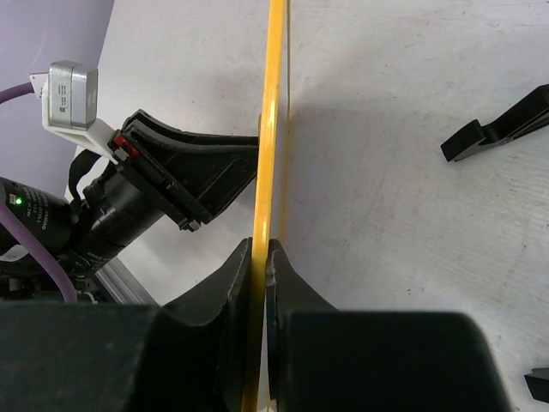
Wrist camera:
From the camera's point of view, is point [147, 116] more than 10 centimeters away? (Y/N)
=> Y
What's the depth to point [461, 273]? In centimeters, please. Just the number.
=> 22.9
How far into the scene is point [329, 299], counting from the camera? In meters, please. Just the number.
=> 0.290
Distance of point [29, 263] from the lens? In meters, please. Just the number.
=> 0.255
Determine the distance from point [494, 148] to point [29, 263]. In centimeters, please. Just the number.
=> 34.7
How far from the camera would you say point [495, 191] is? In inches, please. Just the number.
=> 8.7
